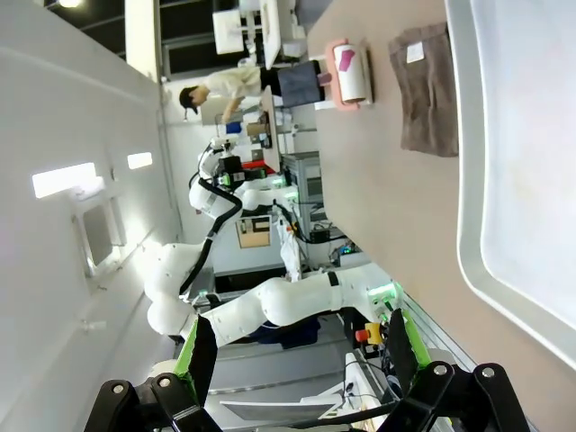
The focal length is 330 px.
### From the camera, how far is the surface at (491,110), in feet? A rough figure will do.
1 ft

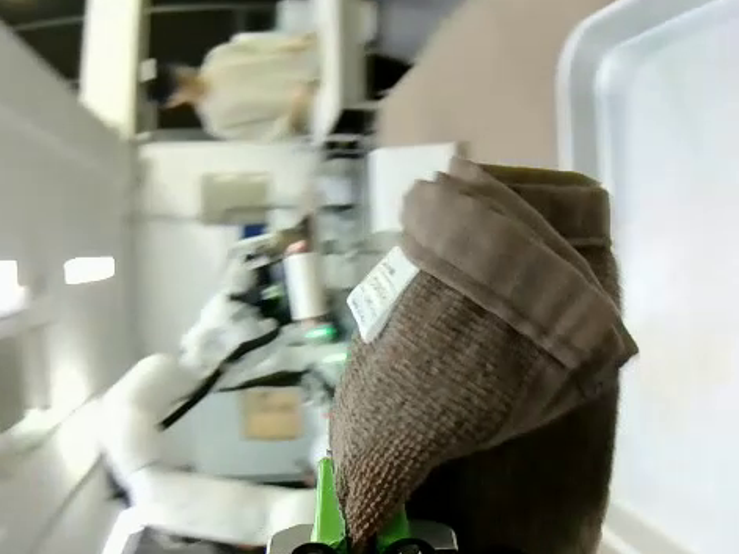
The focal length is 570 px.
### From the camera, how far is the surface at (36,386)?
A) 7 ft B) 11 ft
B

